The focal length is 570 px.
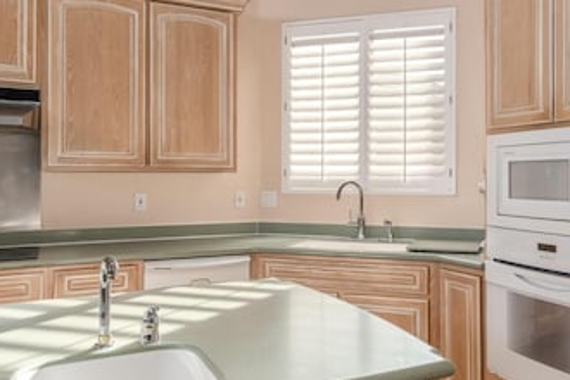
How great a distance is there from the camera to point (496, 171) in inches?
102

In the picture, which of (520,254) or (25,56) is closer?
(520,254)

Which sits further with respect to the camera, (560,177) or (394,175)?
(394,175)

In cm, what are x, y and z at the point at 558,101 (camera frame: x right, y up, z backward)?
(111, 36, -224)

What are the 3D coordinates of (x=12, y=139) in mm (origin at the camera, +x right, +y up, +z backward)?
(-1554, 296, -3397)

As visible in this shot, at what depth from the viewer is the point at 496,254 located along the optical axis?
2583 mm

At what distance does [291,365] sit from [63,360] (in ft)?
1.67

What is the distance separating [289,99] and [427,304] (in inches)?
68.0

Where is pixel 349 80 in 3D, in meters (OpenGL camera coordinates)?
(0.43, 0.73, -3.74)

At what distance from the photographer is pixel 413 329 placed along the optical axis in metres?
3.00

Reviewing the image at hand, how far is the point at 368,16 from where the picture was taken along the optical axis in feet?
12.1

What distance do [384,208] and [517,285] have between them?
1.36 metres

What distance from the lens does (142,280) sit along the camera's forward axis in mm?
3095

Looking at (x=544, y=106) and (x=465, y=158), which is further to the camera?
(x=465, y=158)

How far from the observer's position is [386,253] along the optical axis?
3.07m

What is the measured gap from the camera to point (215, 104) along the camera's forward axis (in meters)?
3.59

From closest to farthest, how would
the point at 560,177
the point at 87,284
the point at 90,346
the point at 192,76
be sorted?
the point at 90,346, the point at 560,177, the point at 87,284, the point at 192,76

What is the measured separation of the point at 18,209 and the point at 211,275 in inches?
47.6

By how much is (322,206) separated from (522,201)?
166cm

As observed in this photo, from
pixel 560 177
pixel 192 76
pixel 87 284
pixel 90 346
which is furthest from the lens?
pixel 192 76

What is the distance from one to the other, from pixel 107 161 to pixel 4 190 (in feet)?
2.06

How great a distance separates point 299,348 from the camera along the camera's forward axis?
53.0 inches

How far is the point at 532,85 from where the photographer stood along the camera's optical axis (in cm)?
238
